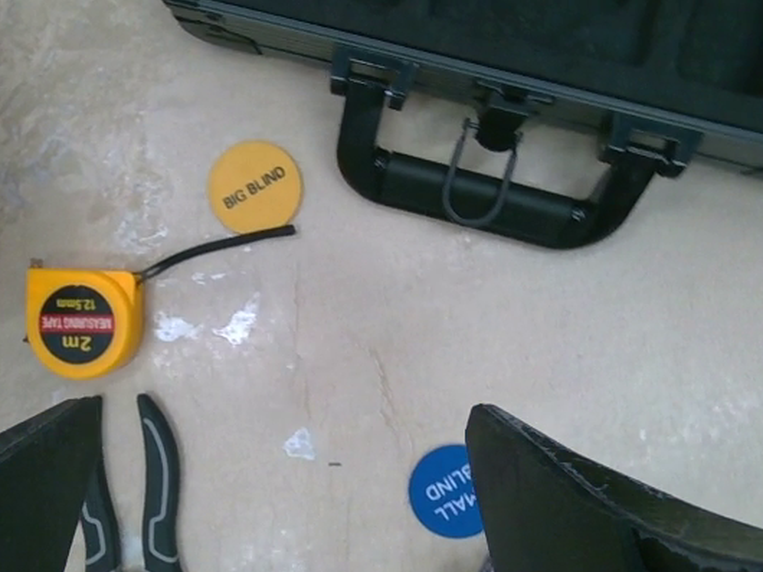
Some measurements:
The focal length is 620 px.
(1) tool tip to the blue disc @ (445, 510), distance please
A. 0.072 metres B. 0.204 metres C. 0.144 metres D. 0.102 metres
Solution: B.
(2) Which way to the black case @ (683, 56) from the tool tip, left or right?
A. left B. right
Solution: B.
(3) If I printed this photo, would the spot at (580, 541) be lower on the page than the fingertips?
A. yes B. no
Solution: A.
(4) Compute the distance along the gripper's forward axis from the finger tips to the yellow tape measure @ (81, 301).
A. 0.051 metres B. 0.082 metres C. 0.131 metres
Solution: C.
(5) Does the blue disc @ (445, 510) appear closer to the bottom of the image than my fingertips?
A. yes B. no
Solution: A.
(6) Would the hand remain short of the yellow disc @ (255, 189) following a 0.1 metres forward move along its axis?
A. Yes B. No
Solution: A.
